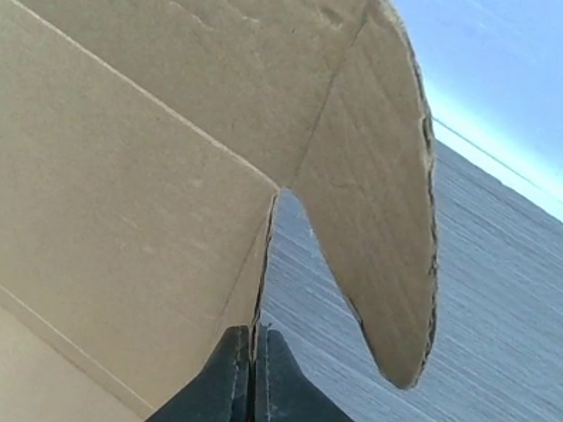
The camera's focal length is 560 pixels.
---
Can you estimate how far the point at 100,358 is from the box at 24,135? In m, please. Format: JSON {"result_m": 0.148}
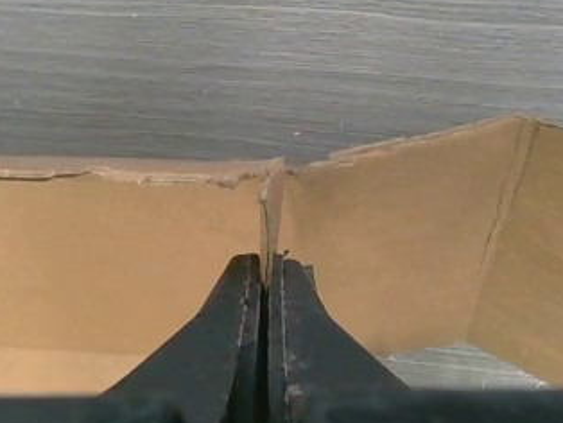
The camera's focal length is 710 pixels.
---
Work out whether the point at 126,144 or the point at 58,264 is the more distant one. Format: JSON {"result": "point at 126,144"}
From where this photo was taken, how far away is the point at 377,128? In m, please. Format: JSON {"result_m": 0.351}
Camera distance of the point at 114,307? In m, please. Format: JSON {"result_m": 0.292}
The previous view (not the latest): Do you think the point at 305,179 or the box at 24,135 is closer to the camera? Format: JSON {"result": "point at 305,179"}
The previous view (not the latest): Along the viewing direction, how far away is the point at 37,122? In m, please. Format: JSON {"result_m": 0.171}
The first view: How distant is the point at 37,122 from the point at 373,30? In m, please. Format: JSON {"result_m": 0.116}
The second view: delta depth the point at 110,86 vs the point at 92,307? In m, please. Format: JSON {"result_m": 0.077}
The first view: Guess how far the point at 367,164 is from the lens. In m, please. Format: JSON {"result_m": 0.105}
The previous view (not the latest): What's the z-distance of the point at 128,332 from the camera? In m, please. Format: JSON {"result_m": 0.235}
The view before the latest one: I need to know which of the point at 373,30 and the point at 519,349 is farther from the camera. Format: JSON {"result": "point at 519,349"}
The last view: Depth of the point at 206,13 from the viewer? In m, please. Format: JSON {"result_m": 0.371}
